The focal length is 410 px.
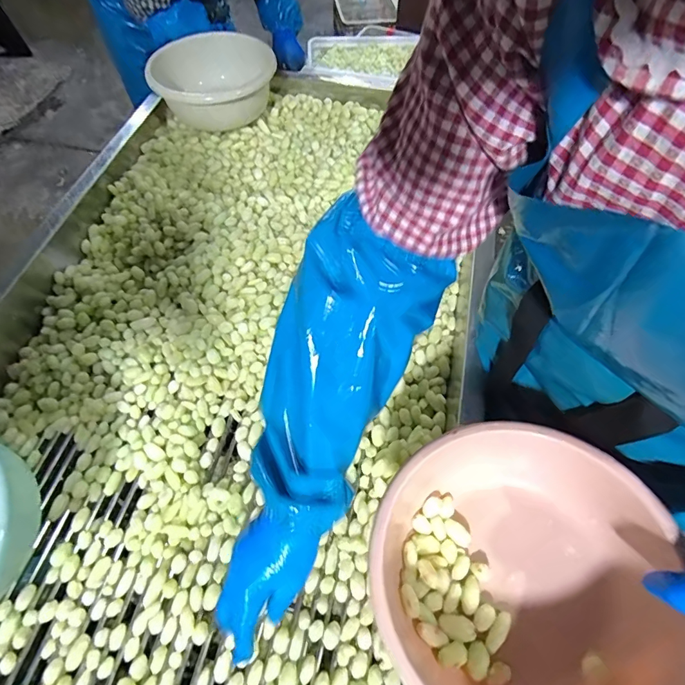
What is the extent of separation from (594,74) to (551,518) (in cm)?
37.2

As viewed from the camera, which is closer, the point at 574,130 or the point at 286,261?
the point at 574,130

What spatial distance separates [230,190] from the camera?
0.79 metres

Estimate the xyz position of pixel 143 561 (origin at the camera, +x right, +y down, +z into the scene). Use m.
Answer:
(-0.242, 0.266, 0.498)

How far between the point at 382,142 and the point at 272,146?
25.67 inches

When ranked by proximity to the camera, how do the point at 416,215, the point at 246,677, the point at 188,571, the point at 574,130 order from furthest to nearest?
the point at 188,571 → the point at 246,677 → the point at 416,215 → the point at 574,130

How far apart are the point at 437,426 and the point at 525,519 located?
6.56 inches

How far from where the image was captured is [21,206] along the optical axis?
1.90 meters

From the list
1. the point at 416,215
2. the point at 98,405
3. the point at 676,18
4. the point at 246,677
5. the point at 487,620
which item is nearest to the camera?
the point at 676,18

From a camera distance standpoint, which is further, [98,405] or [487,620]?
[98,405]

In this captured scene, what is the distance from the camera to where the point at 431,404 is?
57.6 cm

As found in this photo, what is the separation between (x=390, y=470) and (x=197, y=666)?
300 mm

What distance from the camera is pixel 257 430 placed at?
57.9 cm

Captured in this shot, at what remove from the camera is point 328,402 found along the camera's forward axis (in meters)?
0.36

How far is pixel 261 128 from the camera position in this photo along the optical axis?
87.7cm

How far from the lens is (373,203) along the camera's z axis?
0.30 meters

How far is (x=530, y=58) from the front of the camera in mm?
197

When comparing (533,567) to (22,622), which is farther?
(22,622)

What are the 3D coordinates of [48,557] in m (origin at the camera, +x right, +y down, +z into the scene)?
(-0.362, 0.265, 0.505)

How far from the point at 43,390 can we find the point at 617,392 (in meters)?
0.73

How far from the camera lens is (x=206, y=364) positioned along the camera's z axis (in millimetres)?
616

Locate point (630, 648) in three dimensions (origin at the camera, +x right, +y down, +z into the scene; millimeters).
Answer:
(226, 240, 322)

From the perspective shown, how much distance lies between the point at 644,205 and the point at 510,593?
0.36m
